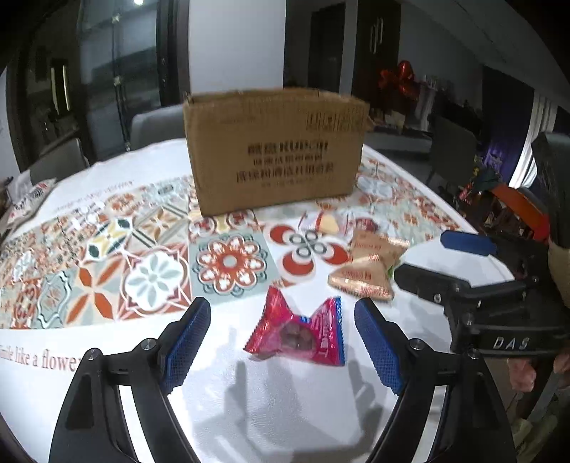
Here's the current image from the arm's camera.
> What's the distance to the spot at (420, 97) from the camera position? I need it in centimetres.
209
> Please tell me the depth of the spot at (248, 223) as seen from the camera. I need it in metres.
0.28
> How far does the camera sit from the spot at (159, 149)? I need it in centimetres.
51
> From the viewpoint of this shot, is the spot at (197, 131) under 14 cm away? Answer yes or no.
no
